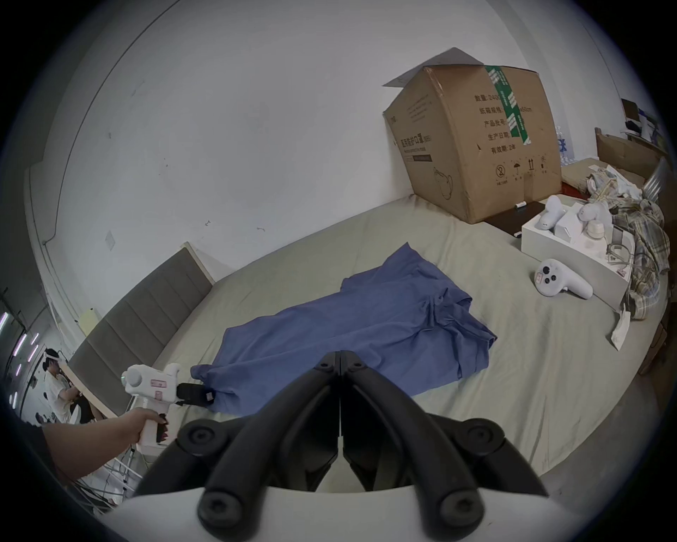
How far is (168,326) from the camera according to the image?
0.84 m

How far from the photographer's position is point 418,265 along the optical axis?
439 millimetres

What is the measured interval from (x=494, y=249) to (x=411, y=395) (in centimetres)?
39.0

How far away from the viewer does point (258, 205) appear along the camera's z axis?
1098 millimetres

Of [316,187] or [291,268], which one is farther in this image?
[316,187]

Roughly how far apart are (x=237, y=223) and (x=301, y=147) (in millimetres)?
610

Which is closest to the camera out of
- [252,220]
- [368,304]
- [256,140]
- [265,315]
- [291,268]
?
[368,304]

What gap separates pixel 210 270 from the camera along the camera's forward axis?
1312 millimetres

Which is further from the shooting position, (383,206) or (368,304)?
(383,206)

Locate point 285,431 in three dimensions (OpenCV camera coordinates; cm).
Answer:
(-1.7, 5.0, 4.9)

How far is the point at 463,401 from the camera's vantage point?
19.0 cm

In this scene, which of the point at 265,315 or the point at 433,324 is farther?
the point at 265,315

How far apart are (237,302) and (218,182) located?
30.87 inches

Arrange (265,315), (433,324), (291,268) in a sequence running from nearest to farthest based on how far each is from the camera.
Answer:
(433,324), (265,315), (291,268)

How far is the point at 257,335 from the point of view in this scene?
48.4 centimetres

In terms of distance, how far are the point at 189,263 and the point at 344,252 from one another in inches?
45.27

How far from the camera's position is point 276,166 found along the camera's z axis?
98.7cm

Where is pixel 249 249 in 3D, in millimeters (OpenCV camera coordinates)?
(-590, -145, 1234)

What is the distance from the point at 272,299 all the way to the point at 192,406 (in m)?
0.43

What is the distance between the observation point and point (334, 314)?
44.3cm

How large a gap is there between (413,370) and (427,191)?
2.687 ft

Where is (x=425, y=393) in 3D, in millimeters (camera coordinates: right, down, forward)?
(119, 169, 226)

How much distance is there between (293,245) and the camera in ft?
3.72
